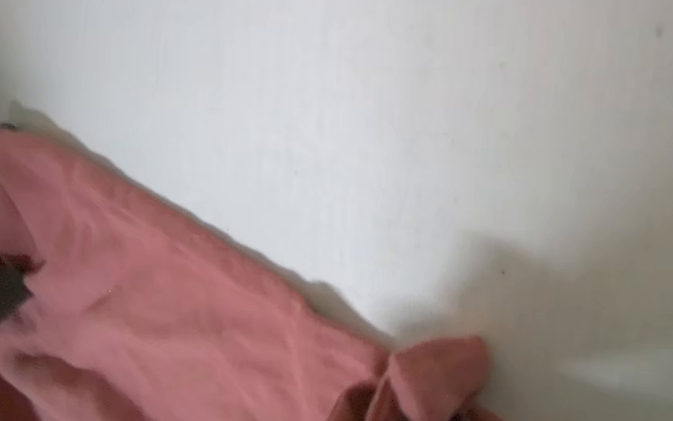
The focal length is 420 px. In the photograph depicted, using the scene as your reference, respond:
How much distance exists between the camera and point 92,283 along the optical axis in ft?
0.717

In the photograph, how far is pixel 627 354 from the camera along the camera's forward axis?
73 millimetres

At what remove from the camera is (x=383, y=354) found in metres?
0.113

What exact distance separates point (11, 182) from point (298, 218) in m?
0.195

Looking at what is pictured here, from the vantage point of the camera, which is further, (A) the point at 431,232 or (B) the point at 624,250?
(A) the point at 431,232

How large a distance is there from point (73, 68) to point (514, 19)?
0.669 ft

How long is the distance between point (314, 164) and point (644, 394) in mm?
94

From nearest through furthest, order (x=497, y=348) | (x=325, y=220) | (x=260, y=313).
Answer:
1. (x=497, y=348)
2. (x=325, y=220)
3. (x=260, y=313)

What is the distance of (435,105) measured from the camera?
9.5 cm

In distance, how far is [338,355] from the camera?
0.399 feet

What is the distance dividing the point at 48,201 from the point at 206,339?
0.414ft

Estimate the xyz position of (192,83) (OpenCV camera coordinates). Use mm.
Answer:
(-47, -41, 157)

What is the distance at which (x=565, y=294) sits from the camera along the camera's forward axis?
80 mm

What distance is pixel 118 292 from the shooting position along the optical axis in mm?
203

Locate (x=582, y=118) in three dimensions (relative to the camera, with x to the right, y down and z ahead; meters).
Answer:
(0.048, -0.017, 0.074)

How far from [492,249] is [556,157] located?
24mm

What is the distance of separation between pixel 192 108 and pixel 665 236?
0.146 metres

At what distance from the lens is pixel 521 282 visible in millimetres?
86

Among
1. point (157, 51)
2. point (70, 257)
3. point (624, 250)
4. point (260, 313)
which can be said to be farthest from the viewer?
point (70, 257)

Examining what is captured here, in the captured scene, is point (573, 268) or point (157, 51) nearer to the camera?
point (573, 268)

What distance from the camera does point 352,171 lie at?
11.4cm

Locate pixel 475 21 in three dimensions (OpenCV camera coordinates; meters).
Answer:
(0.030, -0.038, 0.086)

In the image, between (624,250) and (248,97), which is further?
(248,97)
